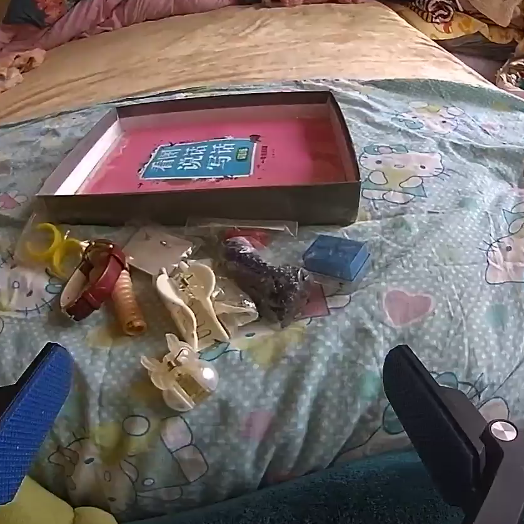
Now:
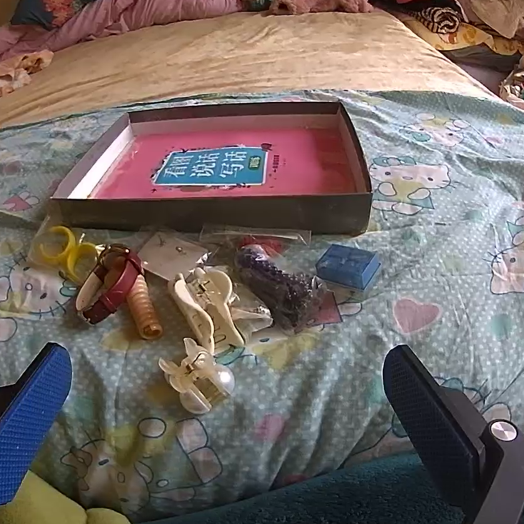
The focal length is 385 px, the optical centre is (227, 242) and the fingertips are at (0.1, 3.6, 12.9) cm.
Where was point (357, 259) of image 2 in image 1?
[345, 250]
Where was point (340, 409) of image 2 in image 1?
[328, 406]
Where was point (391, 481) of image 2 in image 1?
[380, 482]
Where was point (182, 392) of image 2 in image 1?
[164, 389]
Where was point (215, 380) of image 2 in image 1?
[198, 376]
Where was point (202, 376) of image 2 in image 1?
[184, 372]
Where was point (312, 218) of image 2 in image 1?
[300, 209]
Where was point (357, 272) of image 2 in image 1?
[345, 263]
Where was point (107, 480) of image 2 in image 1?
[94, 479]
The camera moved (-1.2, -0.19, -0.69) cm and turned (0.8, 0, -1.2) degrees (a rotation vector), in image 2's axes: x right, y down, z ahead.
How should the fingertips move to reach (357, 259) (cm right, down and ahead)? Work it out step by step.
Same point in image 1: (345, 250)
Lens distortion: too large to triangulate
Depth ≈ 27.5 cm
Right of the camera ≈ 9.6 cm
Down from the camera ≈ 1.3 cm
From the fingertips = (right, down, depth) − fingertips = (9.6, 1.3, 27.5) − (0.1, 3.6, 12.9) = (9.5, -2.3, 14.6) cm
Between the fingers? no
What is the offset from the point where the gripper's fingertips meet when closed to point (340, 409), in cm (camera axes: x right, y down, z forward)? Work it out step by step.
Same point in image 1: (328, 406)
Lens distortion: too large to triangulate
Depth ≈ 22.2 cm
Right of the camera ≈ 7.2 cm
Down from the camera ≈ 10.7 cm
From the fingertips = (right, down, depth) − fingertips = (7.2, 10.7, 22.2) − (0.1, 3.6, 12.9) = (7.1, 7.1, 9.3) cm
Between the fingers? no
